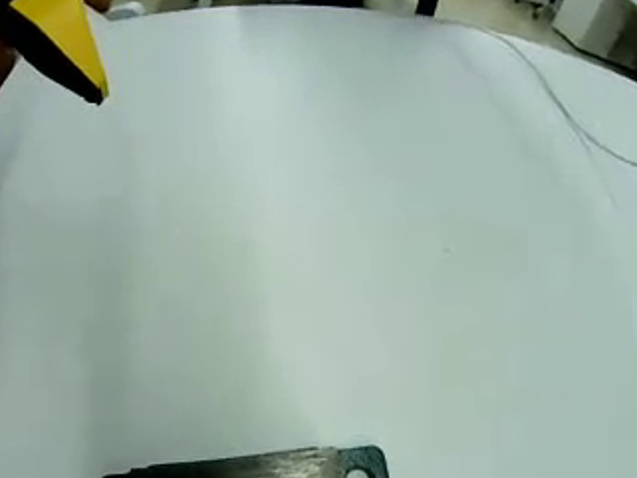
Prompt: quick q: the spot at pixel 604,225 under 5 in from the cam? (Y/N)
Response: N.

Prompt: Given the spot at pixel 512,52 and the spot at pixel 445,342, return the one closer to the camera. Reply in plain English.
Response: The spot at pixel 445,342, it seems.

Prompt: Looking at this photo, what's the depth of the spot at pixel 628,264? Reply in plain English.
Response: Close to 11.5 in.

